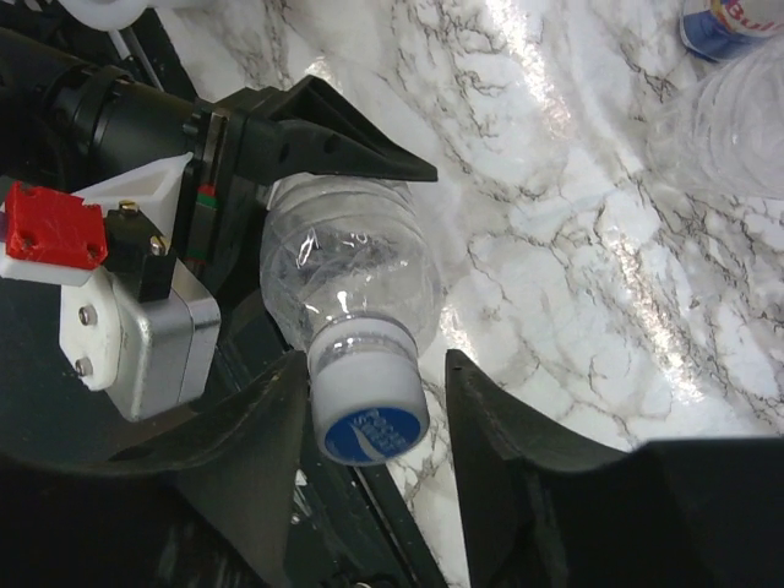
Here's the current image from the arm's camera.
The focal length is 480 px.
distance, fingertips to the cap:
36 millimetres
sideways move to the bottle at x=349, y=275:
left 8 millimetres
